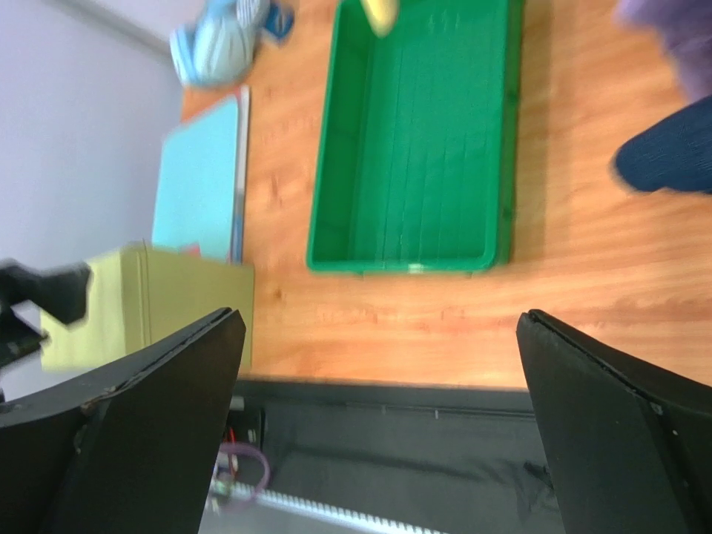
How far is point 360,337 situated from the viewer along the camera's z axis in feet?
1.941

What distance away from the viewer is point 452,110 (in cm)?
55.6

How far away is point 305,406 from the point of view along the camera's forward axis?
63.3 cm

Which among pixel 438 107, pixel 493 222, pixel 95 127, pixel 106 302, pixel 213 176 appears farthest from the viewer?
pixel 95 127

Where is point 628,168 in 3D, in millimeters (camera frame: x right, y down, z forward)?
(91, -33, 154)

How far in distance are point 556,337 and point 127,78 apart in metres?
1.115

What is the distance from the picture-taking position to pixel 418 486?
0.499 m

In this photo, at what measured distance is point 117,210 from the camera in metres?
0.966

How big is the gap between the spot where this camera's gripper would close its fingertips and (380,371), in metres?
0.426

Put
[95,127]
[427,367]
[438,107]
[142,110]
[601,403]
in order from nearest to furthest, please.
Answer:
[601,403], [427,367], [438,107], [95,127], [142,110]

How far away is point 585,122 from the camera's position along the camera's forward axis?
451 mm

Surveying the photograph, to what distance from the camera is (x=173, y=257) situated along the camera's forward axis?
649 millimetres

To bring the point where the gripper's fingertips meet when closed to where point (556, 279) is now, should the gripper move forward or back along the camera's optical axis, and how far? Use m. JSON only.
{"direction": "forward", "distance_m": 0.295}

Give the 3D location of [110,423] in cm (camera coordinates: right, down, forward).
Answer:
(-4.1, 2.6, 8.2)

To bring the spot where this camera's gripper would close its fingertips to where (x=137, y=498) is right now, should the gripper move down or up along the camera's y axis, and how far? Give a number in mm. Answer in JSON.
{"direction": "down", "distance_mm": 27}

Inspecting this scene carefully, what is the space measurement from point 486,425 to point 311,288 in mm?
303

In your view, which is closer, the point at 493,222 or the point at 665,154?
the point at 665,154

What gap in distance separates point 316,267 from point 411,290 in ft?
0.377

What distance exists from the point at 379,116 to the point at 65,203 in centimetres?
62.8

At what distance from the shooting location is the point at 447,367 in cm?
50.5

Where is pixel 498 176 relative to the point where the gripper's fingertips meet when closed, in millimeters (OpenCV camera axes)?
(124, -99, 283)

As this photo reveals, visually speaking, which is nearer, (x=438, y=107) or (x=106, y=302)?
(x=438, y=107)

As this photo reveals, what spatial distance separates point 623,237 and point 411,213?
0.774ft

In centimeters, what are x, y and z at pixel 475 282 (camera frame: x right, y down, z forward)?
(12.6, 1.7, 50.1)

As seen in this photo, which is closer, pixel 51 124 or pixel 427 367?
pixel 427 367

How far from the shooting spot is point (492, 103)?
0.521 m

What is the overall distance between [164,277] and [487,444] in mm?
445
